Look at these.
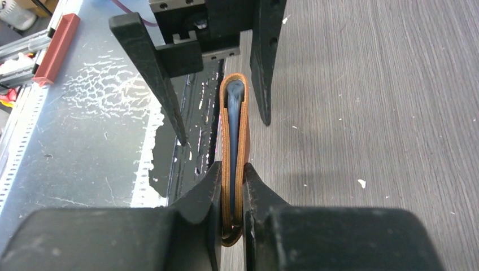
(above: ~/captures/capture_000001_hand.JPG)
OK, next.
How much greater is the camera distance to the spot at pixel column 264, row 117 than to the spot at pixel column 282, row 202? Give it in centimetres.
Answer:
15.8 cm
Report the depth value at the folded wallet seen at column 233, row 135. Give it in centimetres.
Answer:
12.6 cm
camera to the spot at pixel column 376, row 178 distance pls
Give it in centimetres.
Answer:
27.1 cm
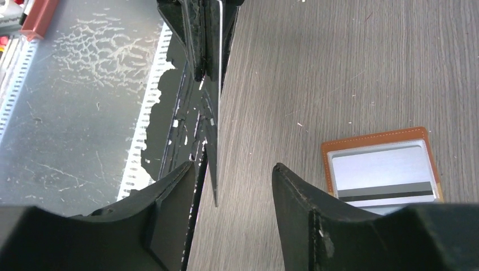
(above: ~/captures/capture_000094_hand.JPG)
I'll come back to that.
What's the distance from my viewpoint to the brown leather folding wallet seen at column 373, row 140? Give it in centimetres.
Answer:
25.9 cm
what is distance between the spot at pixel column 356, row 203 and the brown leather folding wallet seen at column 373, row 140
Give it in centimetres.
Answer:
6.9 cm
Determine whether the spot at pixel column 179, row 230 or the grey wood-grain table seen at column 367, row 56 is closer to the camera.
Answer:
the spot at pixel column 179, row 230
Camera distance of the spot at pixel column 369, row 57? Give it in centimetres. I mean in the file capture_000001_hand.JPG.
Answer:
32.3 cm
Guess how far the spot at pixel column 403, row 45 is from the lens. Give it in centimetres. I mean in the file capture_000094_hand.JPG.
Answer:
28.7 cm
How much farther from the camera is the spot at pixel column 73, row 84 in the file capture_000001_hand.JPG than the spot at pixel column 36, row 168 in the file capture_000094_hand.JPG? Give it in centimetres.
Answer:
11.9 cm
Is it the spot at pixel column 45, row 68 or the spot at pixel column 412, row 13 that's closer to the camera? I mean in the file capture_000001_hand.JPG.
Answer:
the spot at pixel column 412, row 13
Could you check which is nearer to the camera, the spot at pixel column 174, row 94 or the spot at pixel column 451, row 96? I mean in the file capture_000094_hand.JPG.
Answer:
the spot at pixel column 451, row 96
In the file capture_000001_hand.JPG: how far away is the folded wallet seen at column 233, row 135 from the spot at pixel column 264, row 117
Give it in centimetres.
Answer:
12.3 cm
